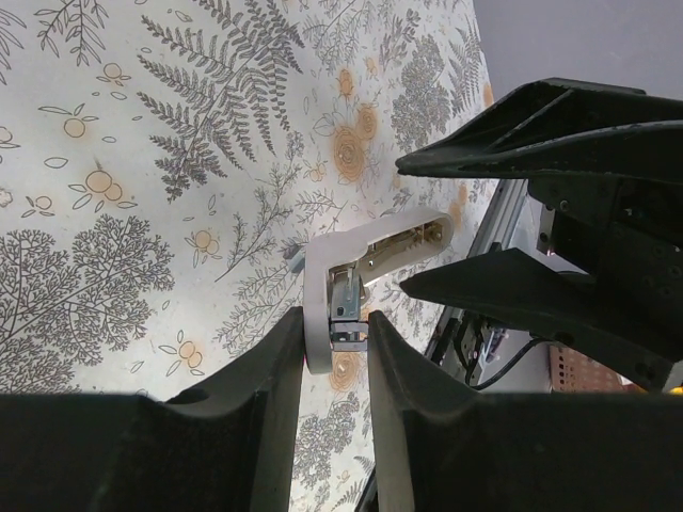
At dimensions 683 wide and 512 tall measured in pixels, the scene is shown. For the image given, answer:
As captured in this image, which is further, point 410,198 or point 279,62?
point 410,198

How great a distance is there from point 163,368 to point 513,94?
0.719 ft

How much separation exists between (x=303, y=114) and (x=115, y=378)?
204mm

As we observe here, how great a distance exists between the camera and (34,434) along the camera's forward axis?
0.032 meters

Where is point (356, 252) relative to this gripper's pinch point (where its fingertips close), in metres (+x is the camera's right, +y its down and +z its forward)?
(0.009, -0.022, 0.020)

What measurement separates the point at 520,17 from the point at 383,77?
35.7 centimetres

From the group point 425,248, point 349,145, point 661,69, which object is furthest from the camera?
point 661,69

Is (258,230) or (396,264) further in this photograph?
(258,230)

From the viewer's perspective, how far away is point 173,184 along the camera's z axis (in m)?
0.216

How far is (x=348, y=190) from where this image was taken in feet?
1.108

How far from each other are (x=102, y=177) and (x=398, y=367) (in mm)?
168

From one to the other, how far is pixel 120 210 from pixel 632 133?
21.2cm

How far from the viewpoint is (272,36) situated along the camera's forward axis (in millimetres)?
268

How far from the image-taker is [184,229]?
0.222 m

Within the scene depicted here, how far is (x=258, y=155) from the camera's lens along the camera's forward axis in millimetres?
262

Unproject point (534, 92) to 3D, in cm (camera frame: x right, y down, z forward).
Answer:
(8.8, -7.8, 19.0)

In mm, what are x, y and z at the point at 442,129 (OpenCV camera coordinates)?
(114, -152, 478)

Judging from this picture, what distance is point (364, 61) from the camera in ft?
1.154

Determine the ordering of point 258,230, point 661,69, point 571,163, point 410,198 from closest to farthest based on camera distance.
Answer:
1. point 571,163
2. point 258,230
3. point 410,198
4. point 661,69

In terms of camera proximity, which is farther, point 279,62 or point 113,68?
point 279,62

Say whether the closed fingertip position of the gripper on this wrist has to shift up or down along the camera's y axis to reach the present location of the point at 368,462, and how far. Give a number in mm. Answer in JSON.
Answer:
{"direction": "down", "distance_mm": 162}

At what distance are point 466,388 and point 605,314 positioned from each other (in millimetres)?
146

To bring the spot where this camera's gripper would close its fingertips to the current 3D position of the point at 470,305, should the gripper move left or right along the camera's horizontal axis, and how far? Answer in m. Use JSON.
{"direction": "right", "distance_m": 0.066}

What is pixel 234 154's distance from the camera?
0.811ft

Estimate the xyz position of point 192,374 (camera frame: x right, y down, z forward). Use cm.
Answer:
(-8.3, 6.2, 22.8)

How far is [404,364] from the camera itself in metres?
0.092

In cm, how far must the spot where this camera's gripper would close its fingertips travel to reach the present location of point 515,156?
9.3
